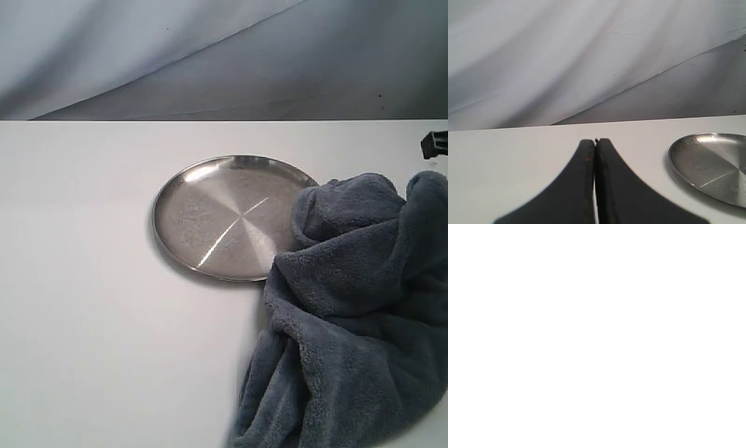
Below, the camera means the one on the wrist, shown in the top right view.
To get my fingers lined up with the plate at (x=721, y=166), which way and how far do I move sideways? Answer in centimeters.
right: 19.5 cm
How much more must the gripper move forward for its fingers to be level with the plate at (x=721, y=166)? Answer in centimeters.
24.1 cm
